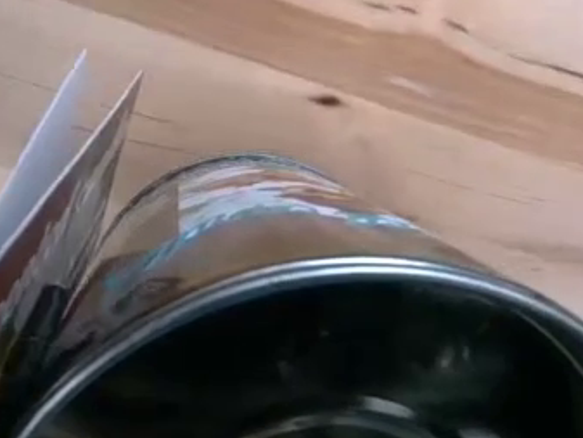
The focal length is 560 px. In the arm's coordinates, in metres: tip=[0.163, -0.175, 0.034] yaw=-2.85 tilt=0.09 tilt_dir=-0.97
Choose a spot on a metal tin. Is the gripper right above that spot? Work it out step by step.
Metal tin: at (353, 383)
Spot straight below the gripper: (277, 338)
Offset right in the picture ~ 0.010 m
Offset up in the picture ~ 0.003 m
Picture right, in the arm's axes = (cos(yaw), sin(yaw)) = (cos(-2.85), sin(-2.85)) = (-0.958, -0.287)
Picture up, in the arm's axes = (-sin(yaw), cos(yaw)) = (0.287, -0.958)
Move = offset right * picture right + offset up * picture up = 0.010 * (-0.958, -0.287) + 0.003 * (0.287, -0.958) = (-0.009, -0.006) m
Target = tip + move = (0.163, -0.175) + (-0.009, -0.006) = (0.154, -0.181) m
Distance to move = sqrt((-0.009)**2 + (-0.006)**2) = 0.011 m
Lined up (within 0.02 m)? 0.011 < 0.02, so yes
